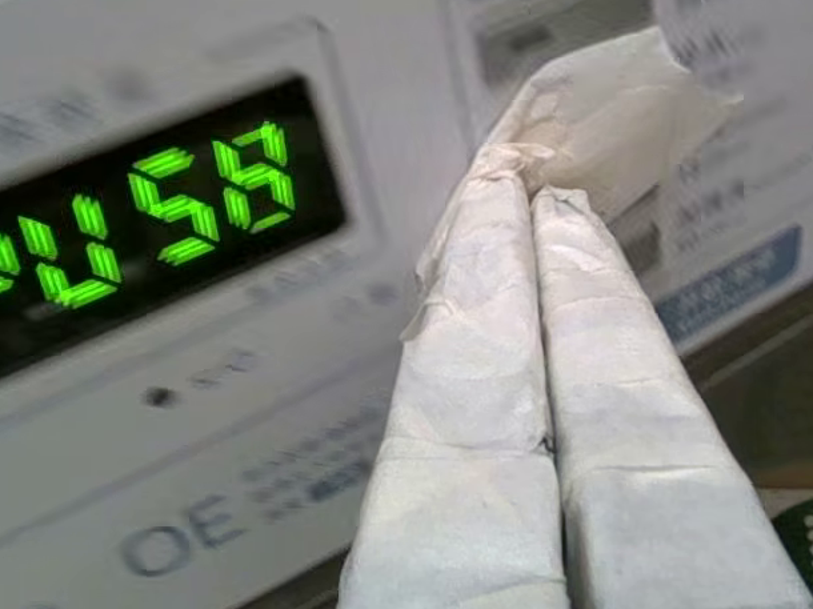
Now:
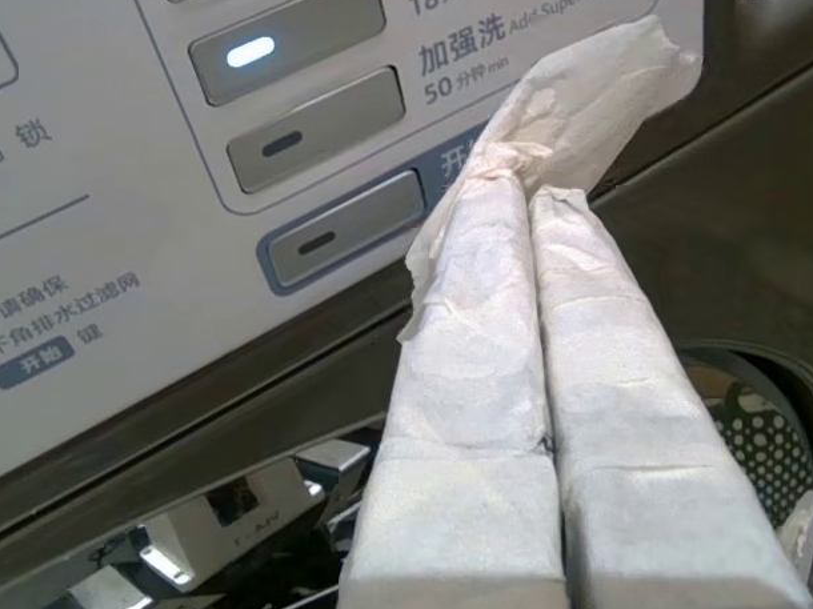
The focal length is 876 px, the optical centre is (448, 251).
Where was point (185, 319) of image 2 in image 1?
hidden
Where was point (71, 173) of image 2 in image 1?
[401, 324]
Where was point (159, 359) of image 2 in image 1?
hidden
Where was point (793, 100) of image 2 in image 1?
out of view
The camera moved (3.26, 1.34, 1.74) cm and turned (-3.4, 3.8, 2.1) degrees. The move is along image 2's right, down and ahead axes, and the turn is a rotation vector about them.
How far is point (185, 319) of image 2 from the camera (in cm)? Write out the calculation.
Match in image 1: hidden, so can't triangulate
Estimated depth ≈ 13.3 cm
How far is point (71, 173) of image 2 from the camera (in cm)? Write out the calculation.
Match in image 1: (401, 324)
Lens distortion: small
Without the rotation = (401, 324) rotated by (3.4, -3.8, -2.1) degrees = (344, 275)
Shift in x = 344 − 71 = 273 px
Pixels from centre = 344 − 448 = -104 px
Depth = (focal length × move right − pixels from centre × move ahead) ÷ shift = (876 × 3.26 − (-104) × 1.74) ÷ 273 = (2855.76 − (-180.96)) ÷ 273 = 3036.72 ÷ 273 = 11.1 cm
